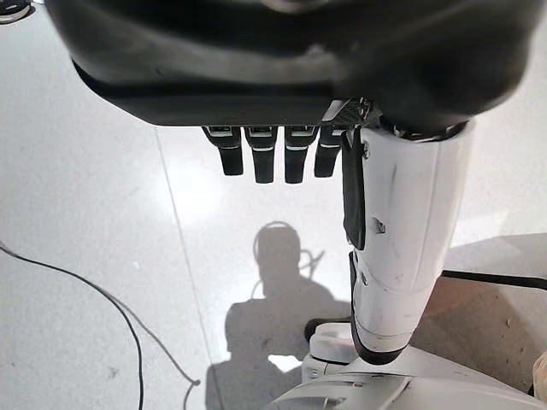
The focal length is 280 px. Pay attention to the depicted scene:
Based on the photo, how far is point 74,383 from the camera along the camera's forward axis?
1.691 ft

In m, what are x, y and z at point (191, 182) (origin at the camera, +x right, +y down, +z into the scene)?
(-0.200, -0.040, 0.622)

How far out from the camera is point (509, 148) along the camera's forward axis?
24.95 inches

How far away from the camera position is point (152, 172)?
0.628m

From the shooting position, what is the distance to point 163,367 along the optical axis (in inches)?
20.42

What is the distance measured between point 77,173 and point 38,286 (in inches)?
9.65

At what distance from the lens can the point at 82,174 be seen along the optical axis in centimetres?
62.7

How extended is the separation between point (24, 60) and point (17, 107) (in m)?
0.135

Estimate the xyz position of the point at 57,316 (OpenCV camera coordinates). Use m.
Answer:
(-0.438, 0.228, 0.548)

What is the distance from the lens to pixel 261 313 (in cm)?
54.3

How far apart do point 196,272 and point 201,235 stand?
0.075m

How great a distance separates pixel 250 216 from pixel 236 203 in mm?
43

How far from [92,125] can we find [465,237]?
871mm

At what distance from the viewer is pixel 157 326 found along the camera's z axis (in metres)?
0.538

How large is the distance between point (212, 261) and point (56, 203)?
1.212 feet

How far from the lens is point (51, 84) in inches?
27.00

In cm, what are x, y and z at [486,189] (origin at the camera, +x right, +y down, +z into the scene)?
(45.0, -2.5, 61.0)

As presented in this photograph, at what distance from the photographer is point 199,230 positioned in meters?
0.591
